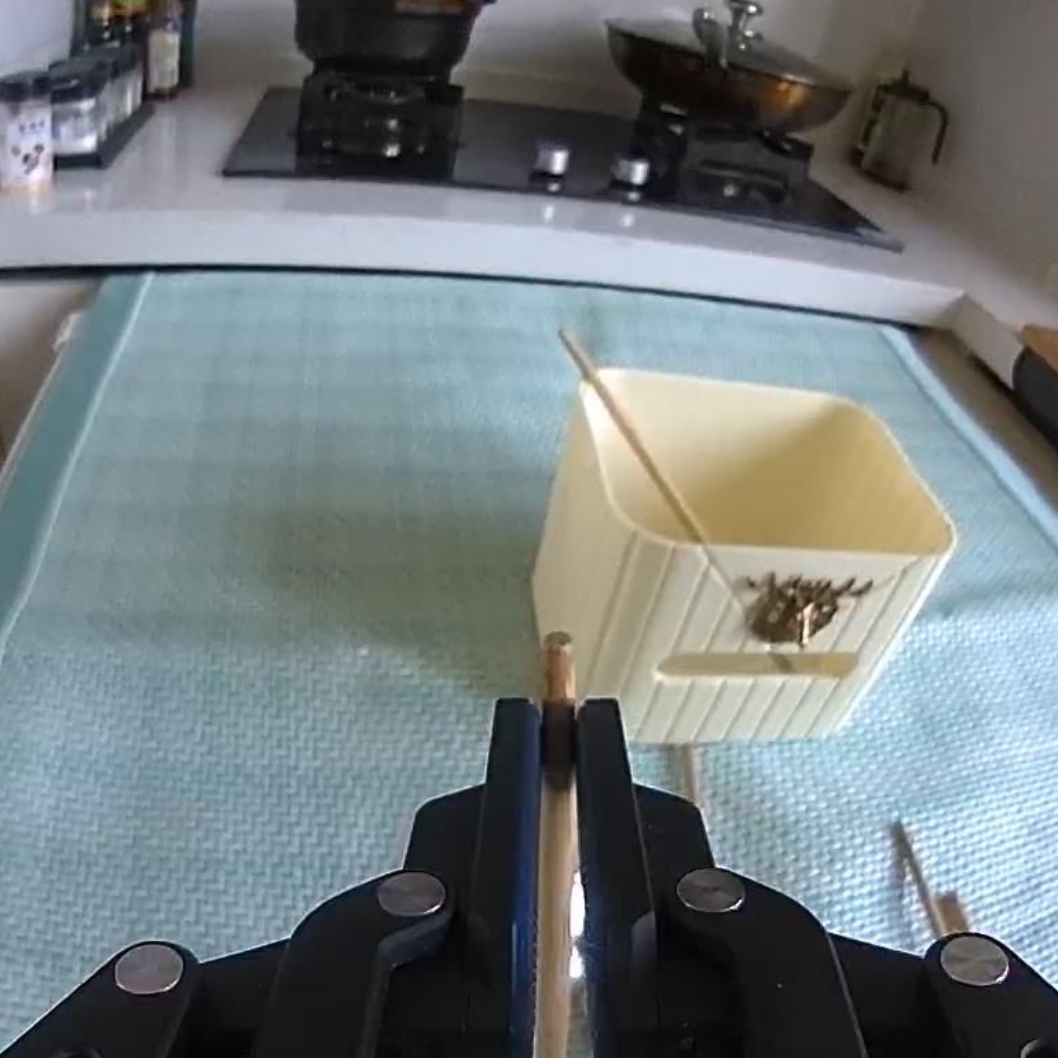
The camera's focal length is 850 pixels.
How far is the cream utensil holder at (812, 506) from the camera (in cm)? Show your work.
Real size ≈ 17.5 cm
Opposite edges: (720, 739), (766, 387)
Apparent size = √((766 - 720)² + (739 - 387)²) = 355 px
Depth = focal length · real size / apparent size = 850 · 17.5 / 355 = 41.9 cm
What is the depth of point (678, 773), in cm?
37.7
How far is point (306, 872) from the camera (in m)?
0.303
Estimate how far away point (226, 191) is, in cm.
68.8
